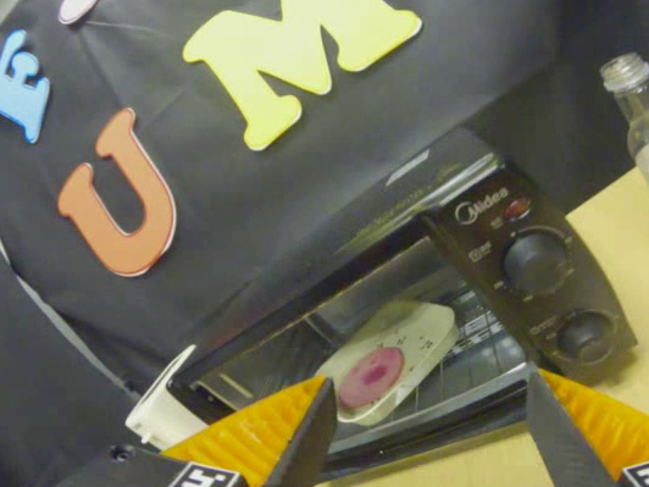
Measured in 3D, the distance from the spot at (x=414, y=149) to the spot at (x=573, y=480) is 22.0 inches.
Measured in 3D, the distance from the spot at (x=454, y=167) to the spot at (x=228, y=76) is 21.1 inches.
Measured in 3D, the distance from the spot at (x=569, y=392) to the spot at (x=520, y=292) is 4.1 inches.
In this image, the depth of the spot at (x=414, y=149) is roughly 22.6 inches.
